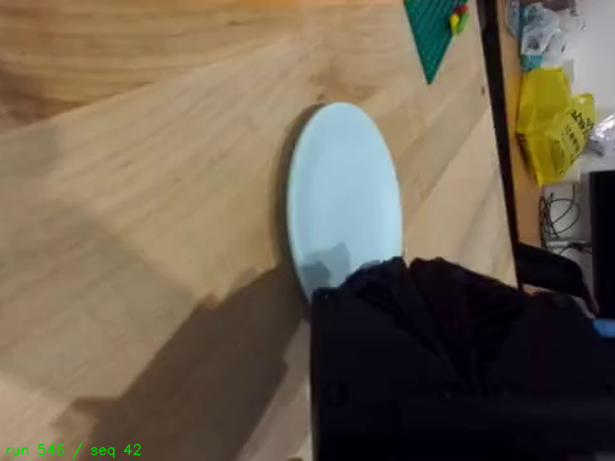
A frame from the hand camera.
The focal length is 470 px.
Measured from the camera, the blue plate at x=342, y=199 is 23.4 centimeters away.
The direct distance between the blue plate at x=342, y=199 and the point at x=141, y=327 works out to 12.5 centimeters.
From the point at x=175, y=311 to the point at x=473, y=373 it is 9.1 centimeters.
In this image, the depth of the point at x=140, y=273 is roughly 13.9 centimeters.
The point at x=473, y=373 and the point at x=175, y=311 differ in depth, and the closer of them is the point at x=473, y=373.
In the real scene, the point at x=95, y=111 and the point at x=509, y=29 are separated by 175.3 centimeters, point to point.
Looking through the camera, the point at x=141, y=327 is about 13.8 centimeters away.
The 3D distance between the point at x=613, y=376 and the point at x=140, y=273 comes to 13.9 centimeters.
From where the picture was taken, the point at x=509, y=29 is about 158.4 centimeters away.
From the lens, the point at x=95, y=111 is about 12.9 centimeters away.
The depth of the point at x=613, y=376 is 13.1 centimeters.
